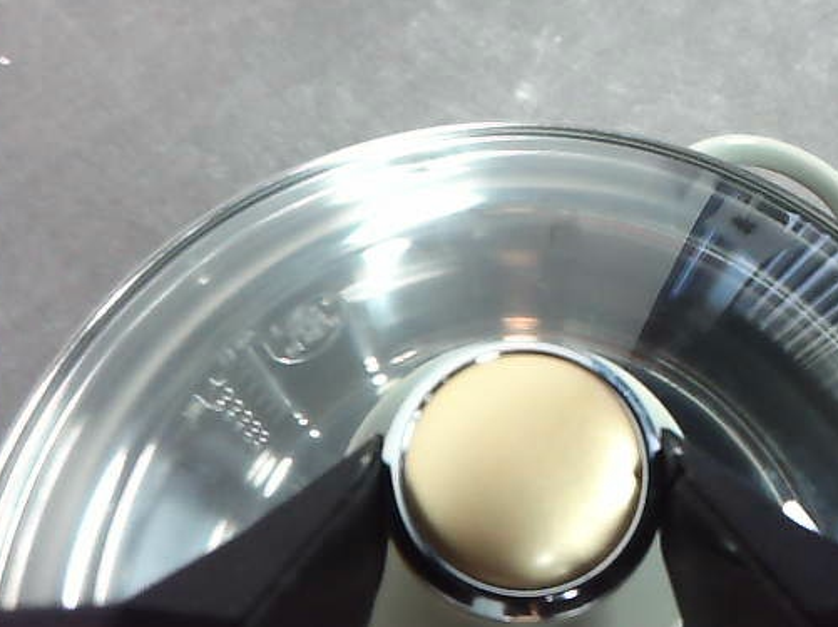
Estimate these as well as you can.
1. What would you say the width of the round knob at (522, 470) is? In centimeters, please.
I'd estimate 3.6 centimeters.
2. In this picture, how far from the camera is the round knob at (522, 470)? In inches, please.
I'd say 4.6 inches.
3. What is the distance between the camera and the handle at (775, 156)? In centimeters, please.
The handle at (775, 156) sits about 24.8 centimeters away.
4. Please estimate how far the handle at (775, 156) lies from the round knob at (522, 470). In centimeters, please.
They're about 17.2 centimeters apart.
